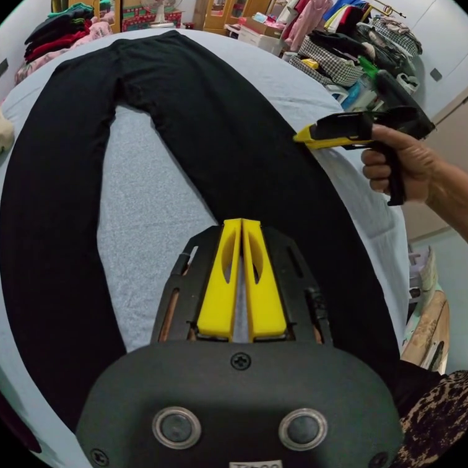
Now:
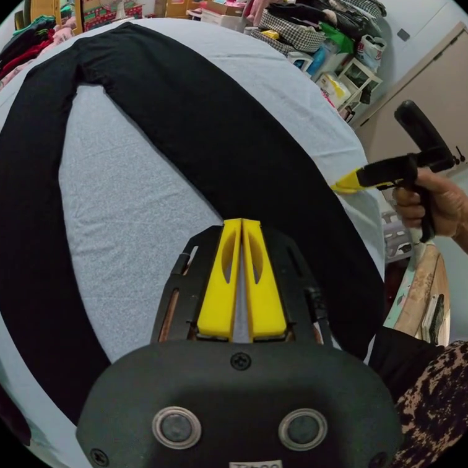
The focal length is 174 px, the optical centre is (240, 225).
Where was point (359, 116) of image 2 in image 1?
hidden
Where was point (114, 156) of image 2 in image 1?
[173, 234]
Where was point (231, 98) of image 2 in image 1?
[301, 168]
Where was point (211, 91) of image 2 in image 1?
[280, 154]
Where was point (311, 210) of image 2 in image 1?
[359, 301]
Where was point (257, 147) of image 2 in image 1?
[325, 237]
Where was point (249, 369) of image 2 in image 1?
on the gripper
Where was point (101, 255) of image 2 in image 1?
hidden
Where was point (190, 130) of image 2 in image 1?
[263, 211]
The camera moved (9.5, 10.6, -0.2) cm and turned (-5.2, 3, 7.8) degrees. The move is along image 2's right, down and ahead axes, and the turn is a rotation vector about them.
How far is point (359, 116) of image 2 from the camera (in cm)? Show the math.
Same point in image 1: hidden, so can't triangulate
Depth ~ 192.4 cm
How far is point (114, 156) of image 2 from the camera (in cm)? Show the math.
Same point in image 1: (173, 234)
Lens distortion: too large to triangulate
Depth ~ 20.6 cm
